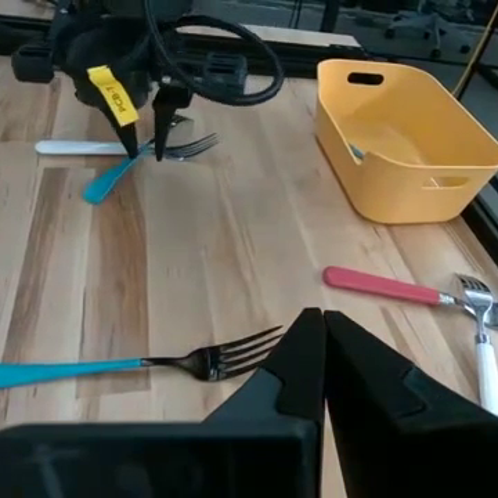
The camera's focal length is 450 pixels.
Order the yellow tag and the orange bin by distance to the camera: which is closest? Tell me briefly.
Pretty sure it's the yellow tag.
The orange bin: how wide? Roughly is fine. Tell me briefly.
I'd say 22 centimetres.
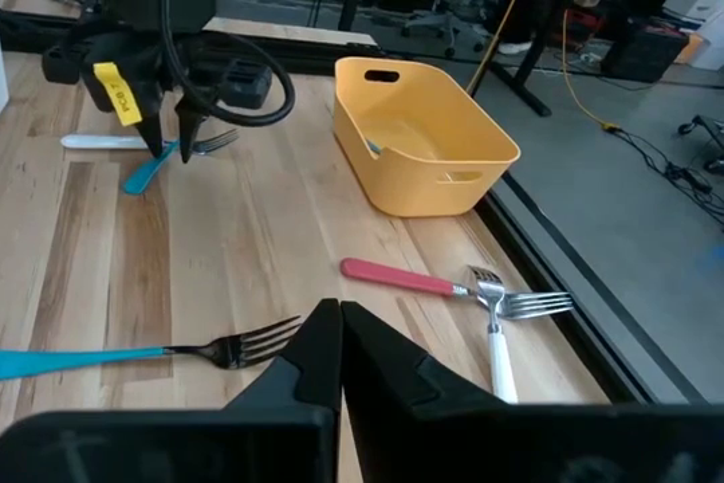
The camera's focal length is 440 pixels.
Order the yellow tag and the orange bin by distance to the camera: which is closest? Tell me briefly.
Pretty sure it's the yellow tag.
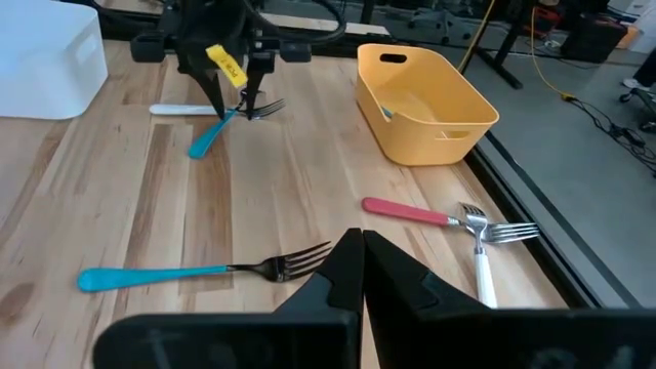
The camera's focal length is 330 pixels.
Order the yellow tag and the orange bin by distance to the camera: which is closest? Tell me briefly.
Pretty sure it's the yellow tag.
